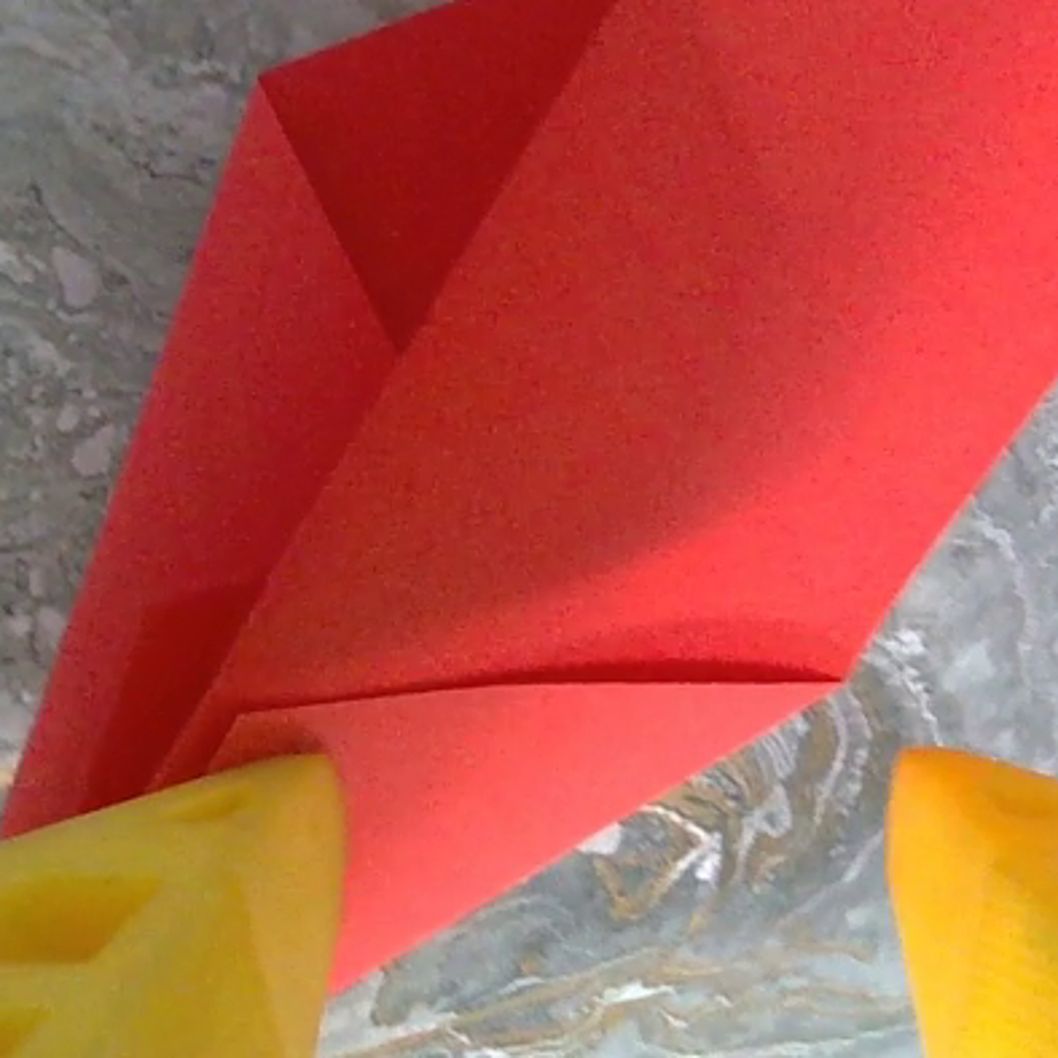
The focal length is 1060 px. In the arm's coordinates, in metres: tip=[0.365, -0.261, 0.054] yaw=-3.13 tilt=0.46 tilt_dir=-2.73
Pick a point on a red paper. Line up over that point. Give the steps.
Red paper: at (825, 334)
Where the gripper would land: (543, 718)
Error right in the image ≈ 0.027 m
Error up in the image ≈ 0.039 m
Image right, in the arm's axes = (cos(yaw), sin(yaw)) = (cos(-3.13), sin(-3.13)) = (-1.000, -0.012)
Image up, in the arm's axes = (-sin(yaw), cos(yaw)) = (0.012, -1.000)
Move = error right * image right + error up * image up = 0.027 * (-1.000, -0.012) + 0.039 * (0.012, -1.000) = (-0.027, -0.039) m
Goal = tip + move = (0.365, -0.261) + (-0.027, -0.039) = (0.338, -0.300) m
Length of the move = sqrt((-0.027)^2 + (-0.039)^2) = 0.047 m
Lined up before the move (within 0.02 m)? 0.047 >= 0.02, so no
